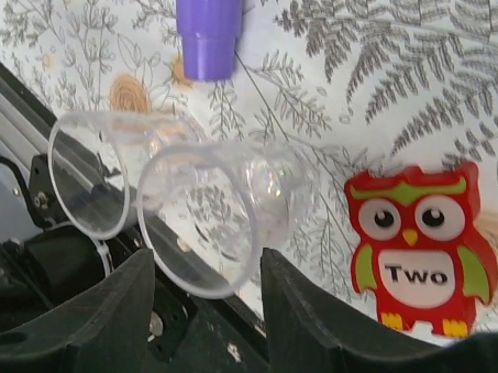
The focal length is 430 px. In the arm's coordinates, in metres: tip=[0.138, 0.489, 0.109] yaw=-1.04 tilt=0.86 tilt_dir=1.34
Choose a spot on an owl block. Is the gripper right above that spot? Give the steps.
Owl block: at (427, 264)
Going straight down, the gripper lands at: (324, 199)
Offset right in the image ≈ 0.053 m
Offset up in the image ≈ -0.012 m
Image right, in the arm's axes = (cos(yaw), sin(yaw)) = (cos(-1.04), sin(-1.04)) = (0.506, -0.862)
Image up, in the arm's axes = (-sin(yaw), cos(yaw)) = (0.862, 0.506)
Move = offset right × image right + offset up × image up = 0.053 × (0.506, -0.862) + (-0.012) × (0.862, 0.506) = (0.016, -0.052) m
Goal = tip + move = (0.138, 0.489) + (0.016, -0.052) = (0.154, 0.437) m
Distance to move = √(0.016² + (-0.052)²) = 0.054 m
Lined up (within 0.02 m)? 0.054 ≥ 0.02, so no
